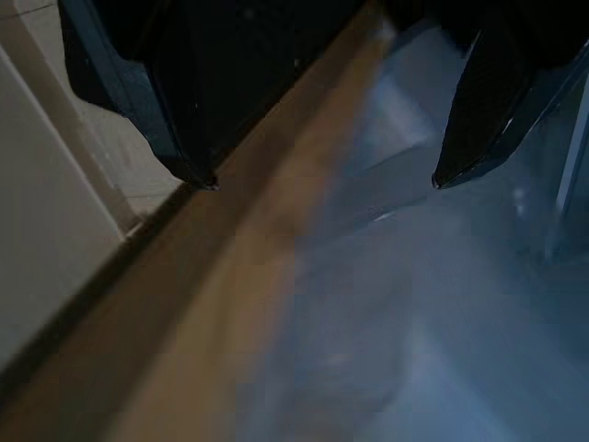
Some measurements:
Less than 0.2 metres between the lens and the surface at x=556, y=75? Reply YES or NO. YES
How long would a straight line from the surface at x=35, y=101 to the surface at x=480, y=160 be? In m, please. 1.089 metres
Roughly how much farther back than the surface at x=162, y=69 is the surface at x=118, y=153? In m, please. 0.967 metres
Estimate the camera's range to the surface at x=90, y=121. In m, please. 0.982 metres
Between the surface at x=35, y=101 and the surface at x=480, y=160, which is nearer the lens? The surface at x=480, y=160
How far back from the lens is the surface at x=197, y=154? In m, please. 0.090 metres
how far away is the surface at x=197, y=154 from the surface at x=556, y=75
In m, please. 0.075 metres
